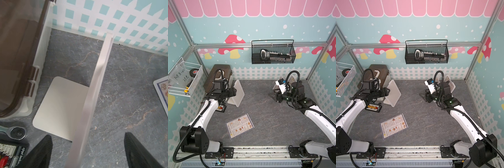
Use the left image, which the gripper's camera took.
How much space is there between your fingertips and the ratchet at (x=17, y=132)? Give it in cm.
About 21.7 centimetres.
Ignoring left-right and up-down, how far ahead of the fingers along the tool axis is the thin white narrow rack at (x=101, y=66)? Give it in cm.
About 5.4 centimetres.
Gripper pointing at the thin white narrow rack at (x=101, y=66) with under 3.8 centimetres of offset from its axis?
No.
